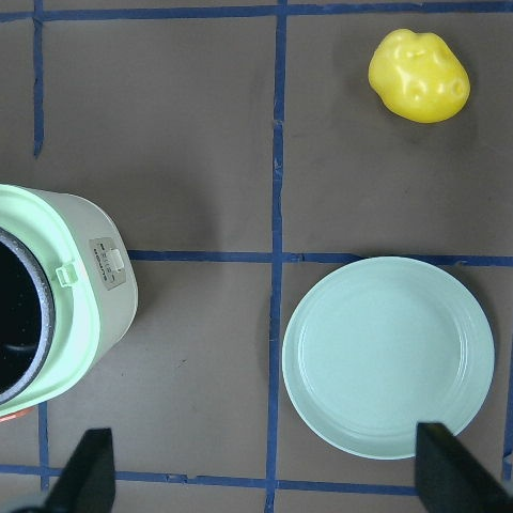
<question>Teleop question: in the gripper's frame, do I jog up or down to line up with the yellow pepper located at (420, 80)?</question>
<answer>up</answer>
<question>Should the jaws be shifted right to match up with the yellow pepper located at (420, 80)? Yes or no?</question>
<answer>Yes.</answer>
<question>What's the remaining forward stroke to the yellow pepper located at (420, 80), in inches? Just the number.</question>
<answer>11.5</answer>
